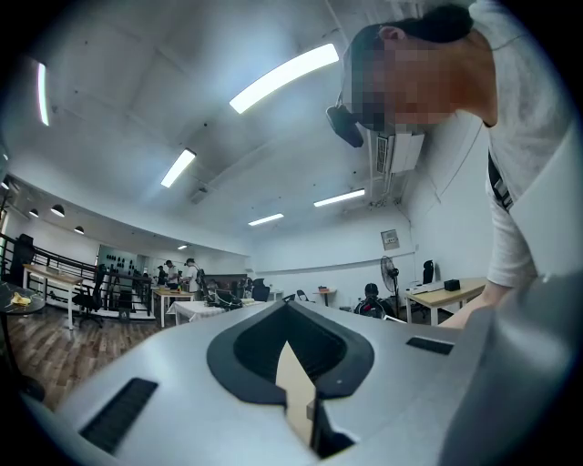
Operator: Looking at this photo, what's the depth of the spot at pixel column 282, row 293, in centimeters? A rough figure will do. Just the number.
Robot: 475
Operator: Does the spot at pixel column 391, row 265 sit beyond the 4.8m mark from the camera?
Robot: No
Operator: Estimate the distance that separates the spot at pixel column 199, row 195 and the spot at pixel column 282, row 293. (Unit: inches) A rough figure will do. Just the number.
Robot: 166
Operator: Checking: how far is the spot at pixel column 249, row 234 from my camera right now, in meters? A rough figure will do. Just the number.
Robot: 5.70
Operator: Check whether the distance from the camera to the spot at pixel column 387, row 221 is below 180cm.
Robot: No
